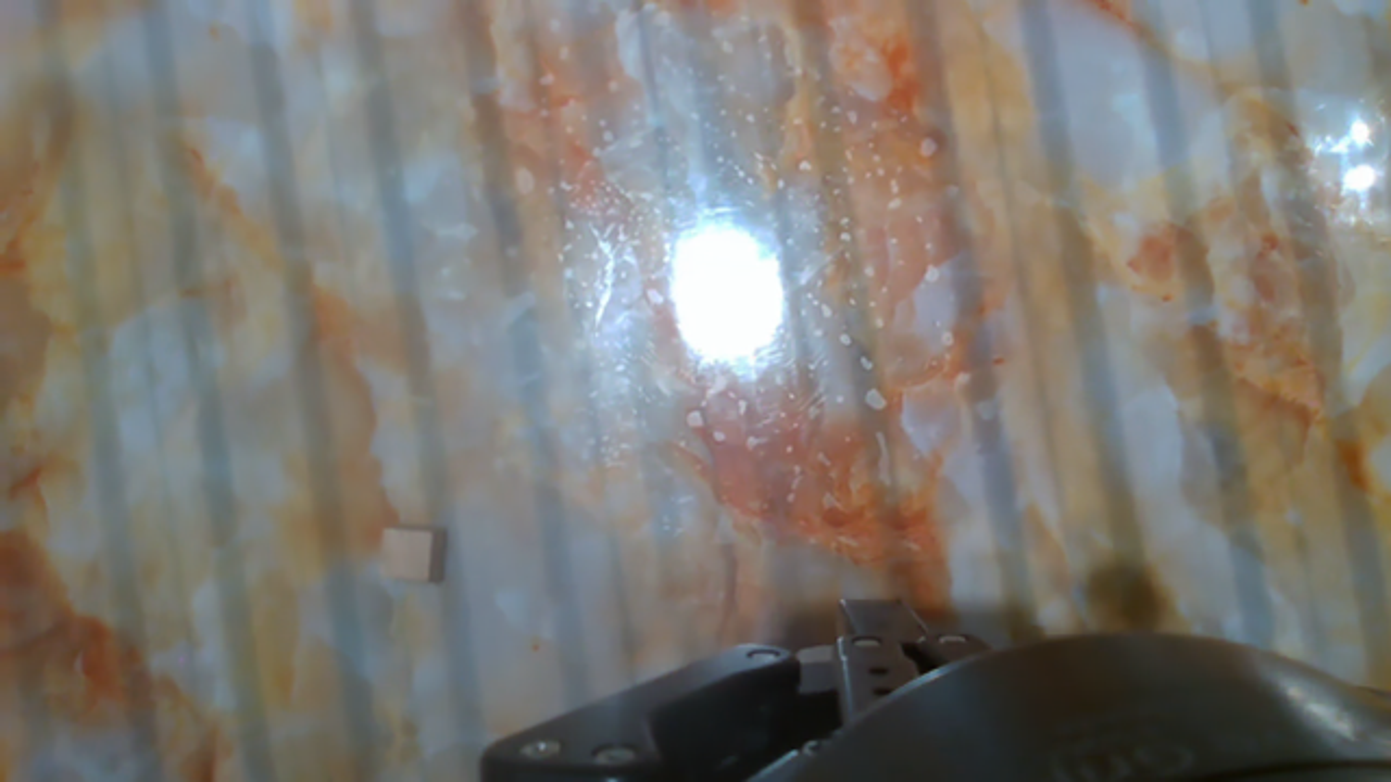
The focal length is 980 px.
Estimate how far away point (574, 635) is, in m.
0.402
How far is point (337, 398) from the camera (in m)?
0.410
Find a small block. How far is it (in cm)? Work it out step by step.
Pixel: (414, 544)
Opposite edges: (383, 555), (442, 555)
Apparent size = 442 - 383 = 59 px
Physical size ≈ 2.4 cm
Depth = focal length × physical size / apparent size = 980 × 2.4 / 59 = 39.9 cm
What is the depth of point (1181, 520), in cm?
39.4
